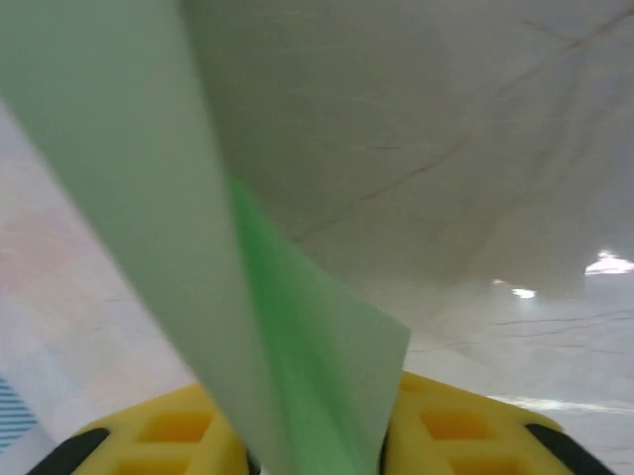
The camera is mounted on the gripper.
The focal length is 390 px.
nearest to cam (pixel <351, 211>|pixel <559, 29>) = pixel <559, 29>
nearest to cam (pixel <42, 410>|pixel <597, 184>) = pixel <597, 184>
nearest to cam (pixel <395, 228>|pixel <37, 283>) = pixel <395, 228>
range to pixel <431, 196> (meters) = 0.098
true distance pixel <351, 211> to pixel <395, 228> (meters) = 0.014
